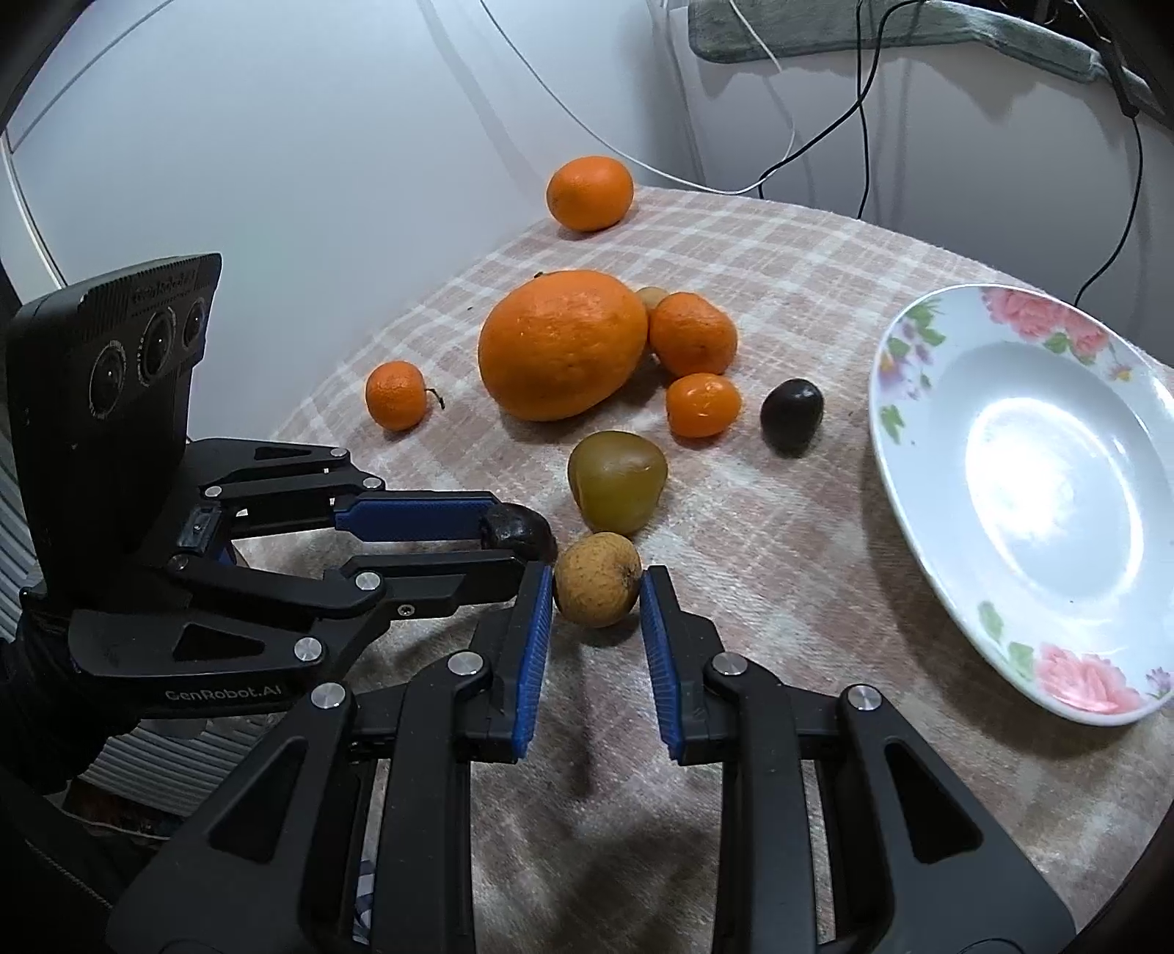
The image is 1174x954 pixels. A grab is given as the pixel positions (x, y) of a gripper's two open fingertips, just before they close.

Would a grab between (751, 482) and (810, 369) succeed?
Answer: Yes

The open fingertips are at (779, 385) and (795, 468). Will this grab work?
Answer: Yes

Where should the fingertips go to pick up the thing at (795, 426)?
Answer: [[771, 379], [804, 478]]

